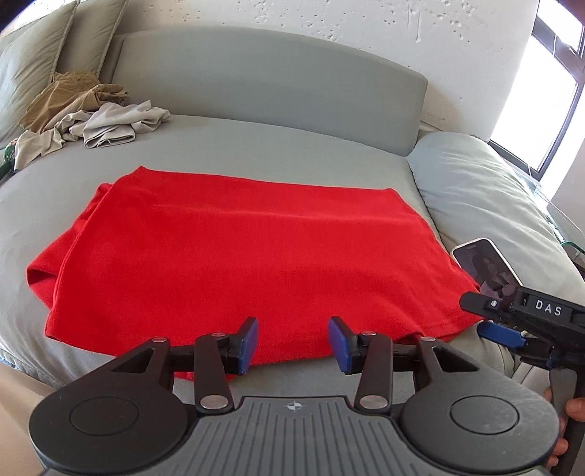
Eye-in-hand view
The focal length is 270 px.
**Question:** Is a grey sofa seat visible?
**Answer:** Yes

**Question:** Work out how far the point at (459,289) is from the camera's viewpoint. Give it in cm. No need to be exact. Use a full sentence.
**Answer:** Along the camera's viewing axis, the point at (459,289) is 25 cm out.

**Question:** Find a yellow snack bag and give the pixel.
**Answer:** I don't see a yellow snack bag.

